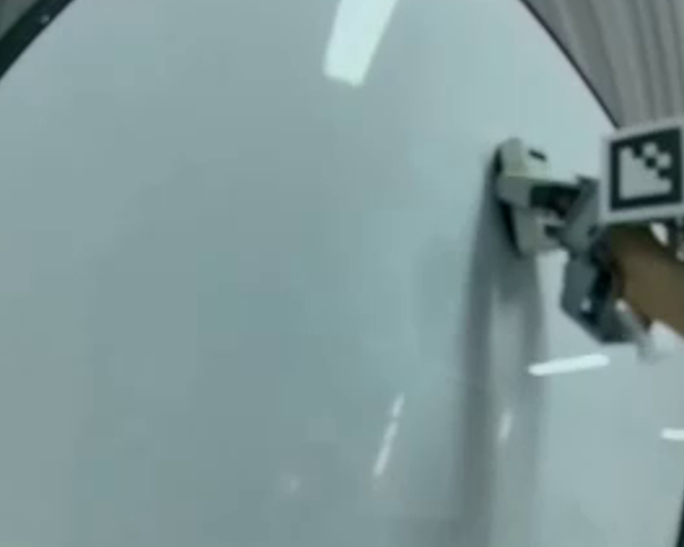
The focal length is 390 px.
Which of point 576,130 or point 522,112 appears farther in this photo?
point 576,130

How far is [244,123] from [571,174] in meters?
0.40

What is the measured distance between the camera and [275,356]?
0.771 ft

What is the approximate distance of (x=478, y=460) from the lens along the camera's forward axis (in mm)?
285

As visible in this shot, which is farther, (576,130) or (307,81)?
(576,130)

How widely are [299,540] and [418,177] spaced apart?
282mm

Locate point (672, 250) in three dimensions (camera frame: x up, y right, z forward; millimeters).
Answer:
(35, 230, 228)

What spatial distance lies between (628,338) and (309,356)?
0.25m

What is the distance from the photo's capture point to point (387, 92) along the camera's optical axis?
0.33 metres

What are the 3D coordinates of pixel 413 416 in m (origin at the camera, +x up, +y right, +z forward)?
(-0.101, 0.049, 0.267)

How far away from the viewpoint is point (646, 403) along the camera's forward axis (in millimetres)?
486

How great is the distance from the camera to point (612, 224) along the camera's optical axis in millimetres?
242

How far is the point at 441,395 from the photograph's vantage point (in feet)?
0.93

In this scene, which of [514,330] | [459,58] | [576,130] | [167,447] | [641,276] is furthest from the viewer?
[576,130]

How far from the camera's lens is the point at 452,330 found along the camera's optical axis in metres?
0.30

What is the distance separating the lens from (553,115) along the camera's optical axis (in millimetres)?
479

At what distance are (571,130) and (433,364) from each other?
1.375 feet

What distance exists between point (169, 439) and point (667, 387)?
2.599ft

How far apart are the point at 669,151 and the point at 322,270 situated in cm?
23.8

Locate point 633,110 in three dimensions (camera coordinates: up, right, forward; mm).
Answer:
(897, 1299, 1615)

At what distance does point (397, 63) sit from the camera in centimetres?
34.9

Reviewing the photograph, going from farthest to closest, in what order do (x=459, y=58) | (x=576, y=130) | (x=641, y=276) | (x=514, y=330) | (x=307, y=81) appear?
(x=576, y=130) > (x=459, y=58) > (x=514, y=330) > (x=307, y=81) > (x=641, y=276)

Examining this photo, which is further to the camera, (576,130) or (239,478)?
(576,130)
